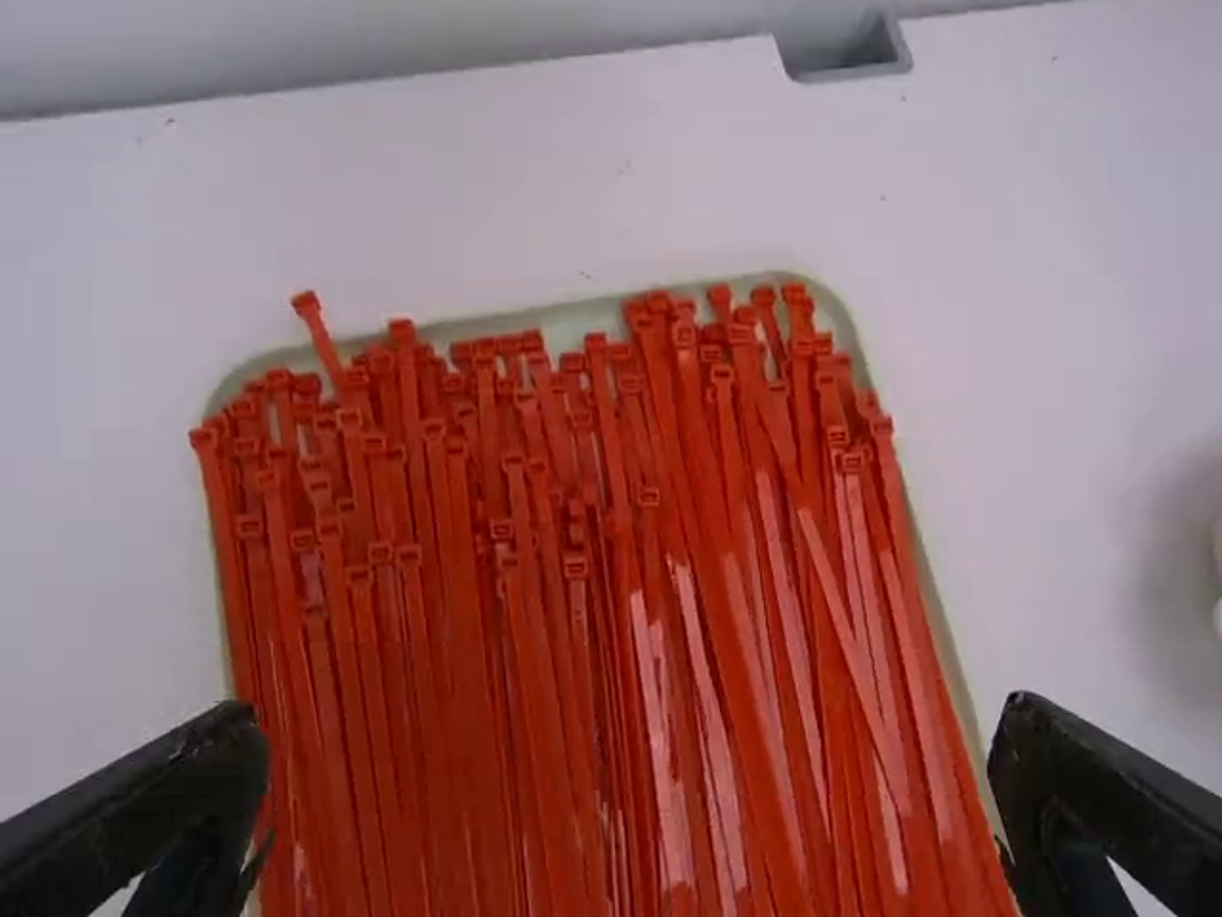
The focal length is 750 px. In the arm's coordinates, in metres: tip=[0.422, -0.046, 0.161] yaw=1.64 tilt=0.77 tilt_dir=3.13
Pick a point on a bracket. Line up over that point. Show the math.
Bracket: at (842, 41)
Going straight down, the gripper lands at: (592, 716)
Offset right in the picture ≈ 0.125 m
Offset up in the picture ≈ 0.331 m
Picture right, in the arm's axes = (cos(yaw), sin(yaw)) = (cos(1.64), sin(1.64)) = (-0.069, 0.998)
Picture up, in the arm's axes = (-sin(yaw), cos(yaw)) = (-0.998, -0.069)
Move = offset right · picture right + offset up · picture up = 0.125 · (-0.069, 0.998) + 0.331 · (-0.998, -0.069) = (-0.339, 0.102) m
Goal = tip + move = (0.422, -0.046) + (-0.339, 0.102) = (0.083, 0.056) m
Length of the move = √((-0.339)² + 0.102²) = 0.354 m
Lined up already (within 0.02 m)? 0.354 ≥ 0.02, so no
